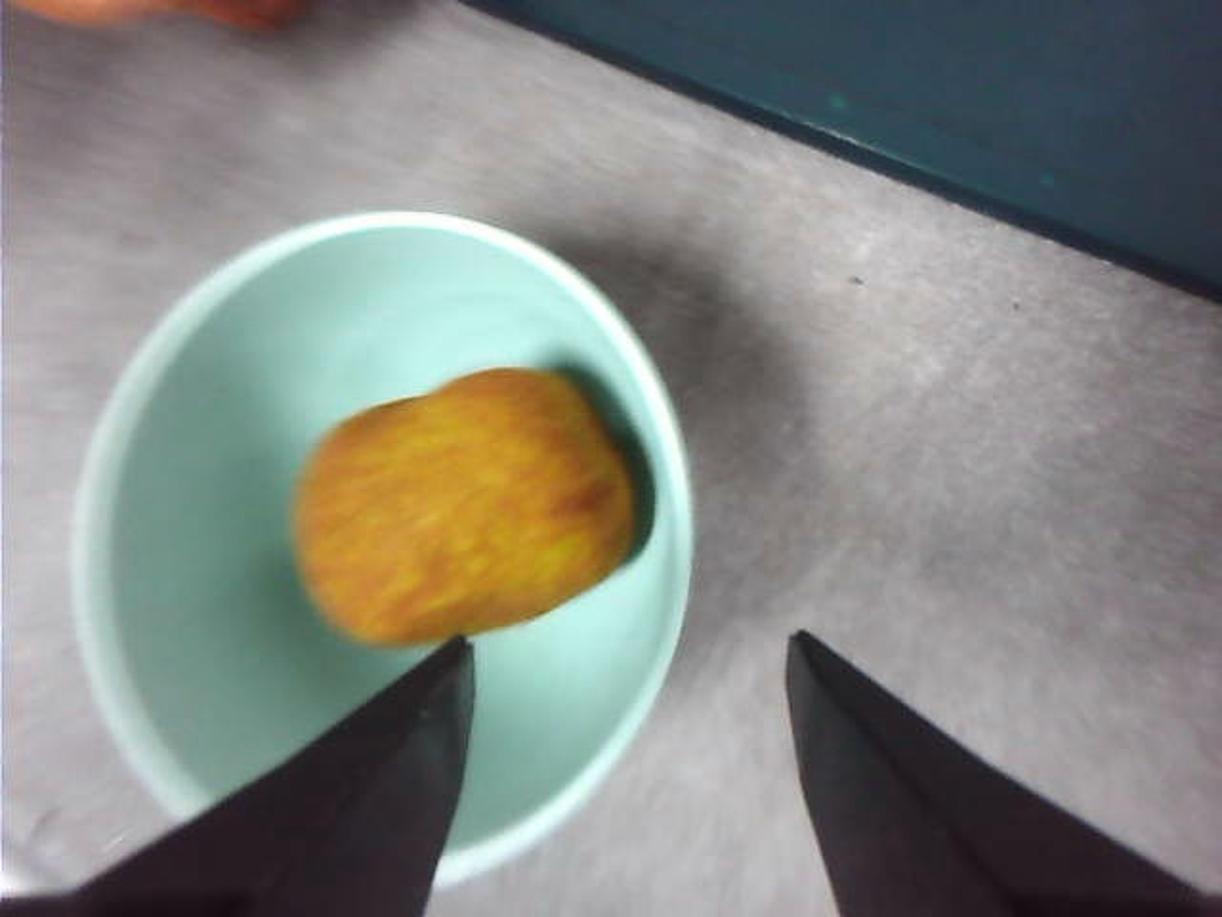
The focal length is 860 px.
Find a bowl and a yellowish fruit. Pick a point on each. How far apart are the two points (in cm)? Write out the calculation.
Bowl: at (210, 478), depth ≈ 18.8 cm
Yellowish fruit: at (464, 503), depth ≈ 16.2 cm
Gap across the image ≈ 6.0 cm
Depth gap = 18.8 - 16.2 = 2.6 cm
Distance = sqrt(gap across the image^2 + depth gap^2) = sqrt(6.0^2 + 2.6^2) = 6.5 cm
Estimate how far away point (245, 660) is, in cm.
18.7
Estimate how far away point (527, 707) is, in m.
0.190
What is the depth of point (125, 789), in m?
0.224
